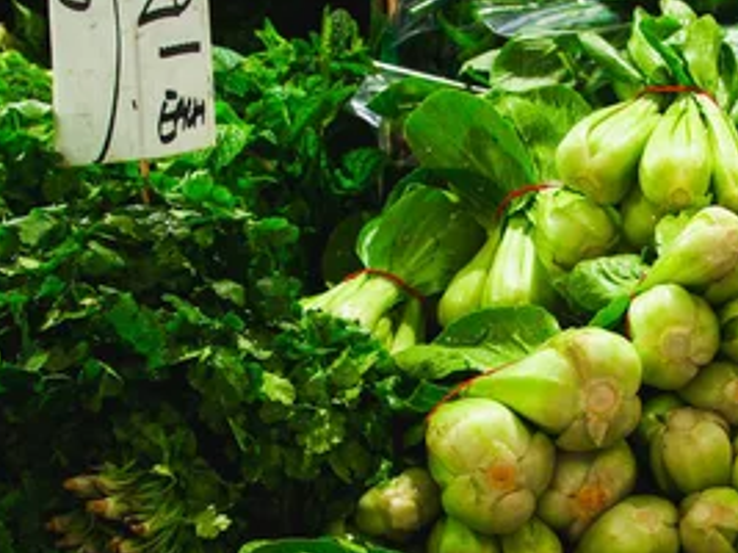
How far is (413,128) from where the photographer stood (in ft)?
7.29

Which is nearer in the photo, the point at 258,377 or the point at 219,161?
the point at 258,377

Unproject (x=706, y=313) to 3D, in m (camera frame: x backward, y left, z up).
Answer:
(-1.80, -0.42, -0.05)

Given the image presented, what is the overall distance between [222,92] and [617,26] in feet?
2.22

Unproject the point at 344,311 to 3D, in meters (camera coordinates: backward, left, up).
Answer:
(-2.18, 0.04, -0.05)

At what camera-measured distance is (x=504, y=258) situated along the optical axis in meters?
2.14

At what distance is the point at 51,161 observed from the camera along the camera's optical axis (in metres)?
2.14

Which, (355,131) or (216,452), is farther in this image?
(355,131)

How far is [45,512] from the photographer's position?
1846 millimetres

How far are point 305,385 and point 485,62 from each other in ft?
2.79

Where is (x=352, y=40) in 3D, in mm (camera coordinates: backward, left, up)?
(-2722, 28, 426)

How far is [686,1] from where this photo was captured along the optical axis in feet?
8.41

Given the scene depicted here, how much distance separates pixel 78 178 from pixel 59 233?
188mm

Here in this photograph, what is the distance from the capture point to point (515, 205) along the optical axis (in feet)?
7.27

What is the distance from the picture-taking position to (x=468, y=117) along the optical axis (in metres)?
2.20

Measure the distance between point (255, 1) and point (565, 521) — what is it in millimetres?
1802

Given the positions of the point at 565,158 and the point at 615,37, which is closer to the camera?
the point at 565,158

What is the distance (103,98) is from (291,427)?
22.0 inches

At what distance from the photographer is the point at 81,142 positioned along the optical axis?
2115mm

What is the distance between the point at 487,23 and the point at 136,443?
1.11m

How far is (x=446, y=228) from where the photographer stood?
229 cm
